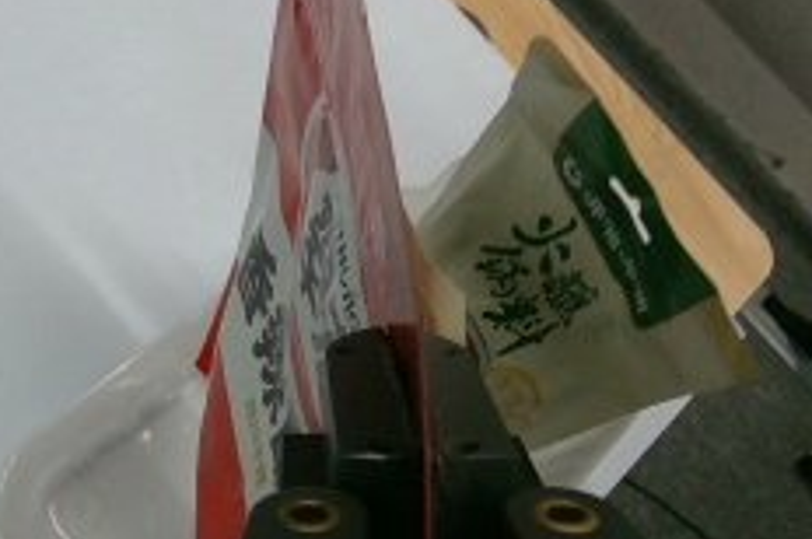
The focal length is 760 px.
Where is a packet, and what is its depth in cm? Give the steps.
Pixel: (600, 334)
Endpoints: (483, 133), (639, 406)
Size in pixels = sqrt((639 - 483)**2 + (406 - 133)**2) = 314 px
Actual size ~ 12.1 cm
Distance = focal length * actual size / size in pixels = 760 * 12.1 / 314 = 29.3 cm
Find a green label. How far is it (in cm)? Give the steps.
Pixel: (656, 274)
Endpoints: (566, 132), (677, 310)
Size in pixels = sqrt((677 - 566)**2 + (310 - 132)**2) = 210 px
Actual size ~ 7.0 cm
Distance = focal length * actual size / size in pixels = 760 * 7.0 / 210 = 25.3 cm
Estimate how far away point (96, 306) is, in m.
0.347
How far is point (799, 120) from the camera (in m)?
1.432
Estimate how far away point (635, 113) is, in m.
0.504
